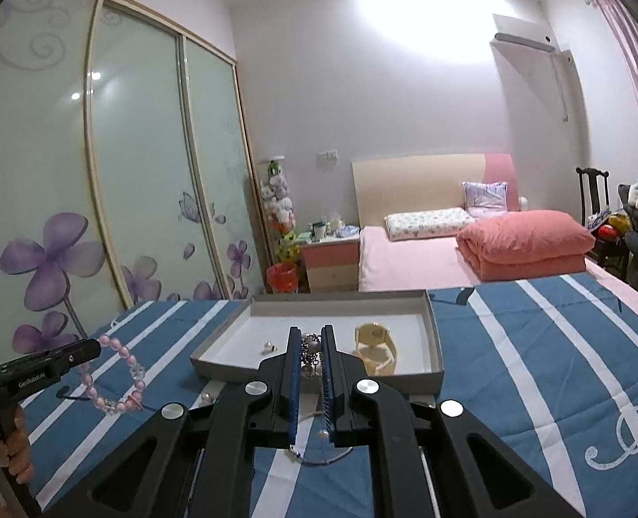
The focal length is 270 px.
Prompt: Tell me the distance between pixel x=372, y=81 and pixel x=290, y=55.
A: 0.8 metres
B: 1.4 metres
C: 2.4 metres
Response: A: 0.8 metres

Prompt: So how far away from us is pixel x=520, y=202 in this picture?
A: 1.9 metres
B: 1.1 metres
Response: A: 1.9 metres

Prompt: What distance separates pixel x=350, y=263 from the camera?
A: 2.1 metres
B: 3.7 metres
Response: A: 2.1 metres

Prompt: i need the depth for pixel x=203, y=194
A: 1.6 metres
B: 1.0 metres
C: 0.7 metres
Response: A: 1.6 metres

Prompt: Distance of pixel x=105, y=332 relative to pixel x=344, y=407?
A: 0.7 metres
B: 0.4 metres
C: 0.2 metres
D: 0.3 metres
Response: A: 0.7 metres

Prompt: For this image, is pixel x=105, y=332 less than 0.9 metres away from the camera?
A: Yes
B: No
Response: A: Yes

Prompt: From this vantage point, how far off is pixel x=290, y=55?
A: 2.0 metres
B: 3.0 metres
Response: A: 2.0 metres

